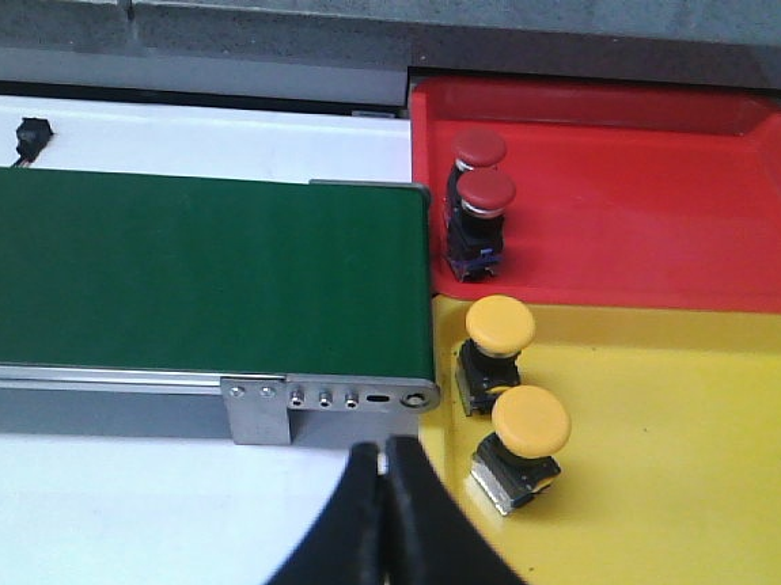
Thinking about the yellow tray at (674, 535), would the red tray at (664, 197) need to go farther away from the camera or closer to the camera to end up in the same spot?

closer

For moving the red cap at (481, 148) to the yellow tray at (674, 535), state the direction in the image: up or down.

down

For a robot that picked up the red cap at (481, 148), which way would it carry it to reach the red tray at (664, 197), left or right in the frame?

right

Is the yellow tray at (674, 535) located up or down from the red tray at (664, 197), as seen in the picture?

down

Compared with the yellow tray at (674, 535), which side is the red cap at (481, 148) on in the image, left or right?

left

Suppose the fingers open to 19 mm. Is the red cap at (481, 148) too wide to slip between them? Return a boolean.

true

